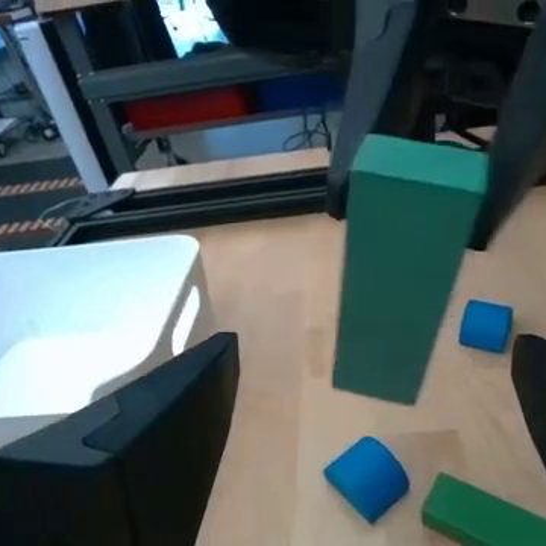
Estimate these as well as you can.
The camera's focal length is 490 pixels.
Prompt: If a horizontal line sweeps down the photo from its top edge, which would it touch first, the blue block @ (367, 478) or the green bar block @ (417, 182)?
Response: The green bar block.

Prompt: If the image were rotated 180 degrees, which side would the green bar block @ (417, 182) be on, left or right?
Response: Left.

